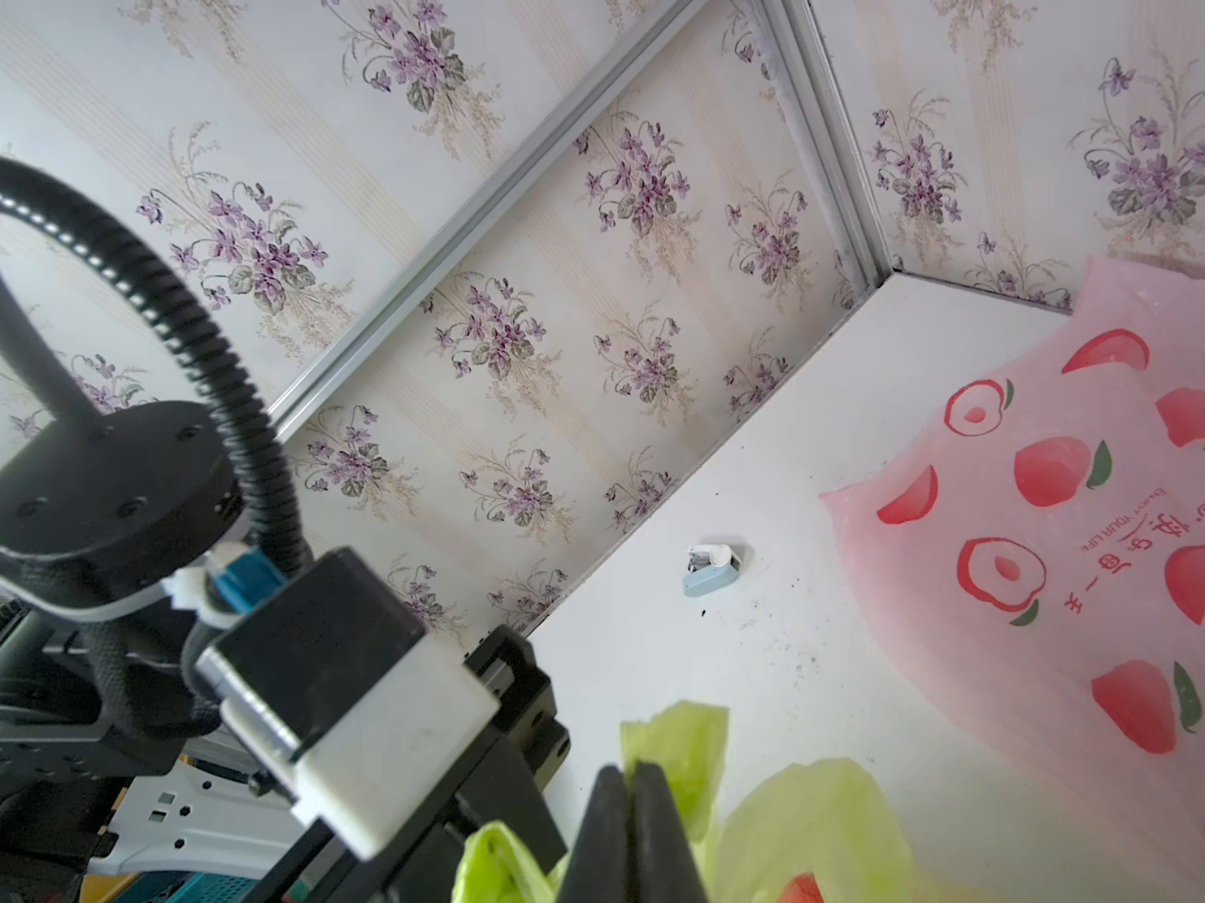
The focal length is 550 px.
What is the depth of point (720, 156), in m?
0.633
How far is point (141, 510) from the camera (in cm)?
14.6
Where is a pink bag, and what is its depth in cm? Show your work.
Position in the image: (1122, 543)
Edges: (1110, 261), (1110, 838)
Span in the image = 838 - 261 = 577 px
True span ≈ 39.2 cm
Distance from the camera = focal length · true span / span in the image = 550 · 39.2 / 577 = 37.4 cm
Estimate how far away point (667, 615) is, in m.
0.625
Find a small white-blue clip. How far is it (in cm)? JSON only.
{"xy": [710, 560], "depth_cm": 59.9}
